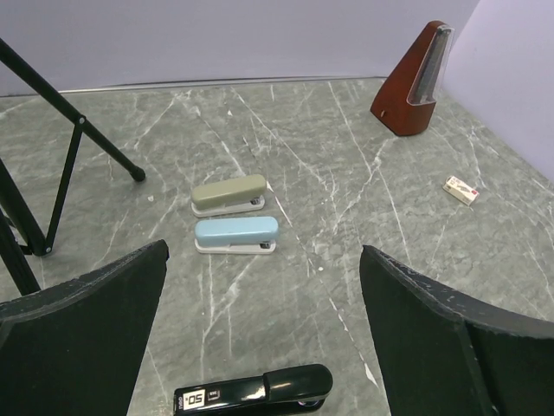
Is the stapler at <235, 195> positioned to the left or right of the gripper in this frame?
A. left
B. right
A. left

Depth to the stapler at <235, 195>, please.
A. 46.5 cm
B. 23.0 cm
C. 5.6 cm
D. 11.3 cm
A. 46.5 cm

